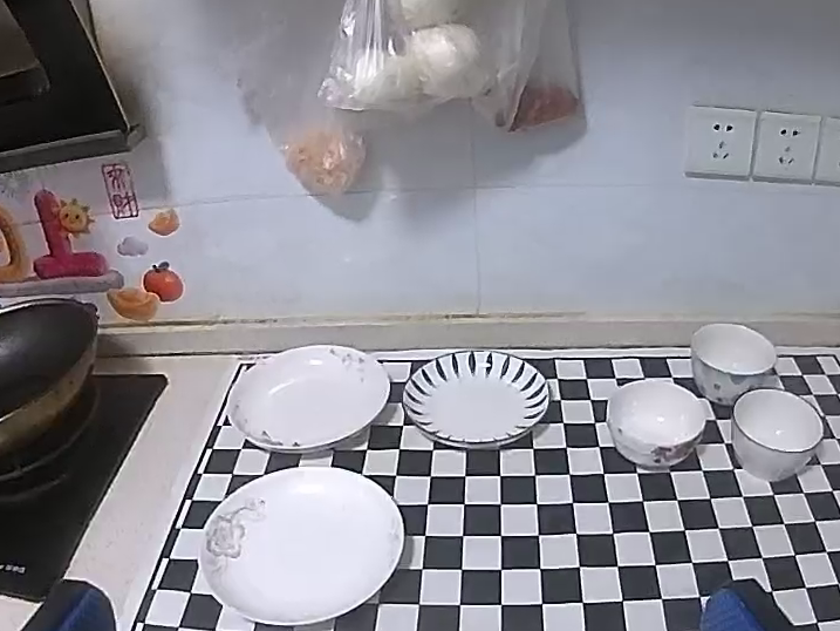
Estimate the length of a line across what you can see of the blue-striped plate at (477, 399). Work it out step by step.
Real size ~ 18.1 cm
Opposite edges: (402, 399), (550, 399)
Apparent size = 550 - 402 = 148 px
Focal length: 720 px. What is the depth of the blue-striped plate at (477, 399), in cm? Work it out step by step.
Depth = focal length * real size / apparent size = 720 * 18.1 / 148 = 88.1 cm
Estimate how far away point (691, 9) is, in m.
0.677
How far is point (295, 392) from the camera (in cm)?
92.6
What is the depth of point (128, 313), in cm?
100.7
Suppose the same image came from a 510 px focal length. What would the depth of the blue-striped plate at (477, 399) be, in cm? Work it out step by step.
Depth = focal length * real size / apparent size = 510 * 18.1 / 148 = 62.4 cm
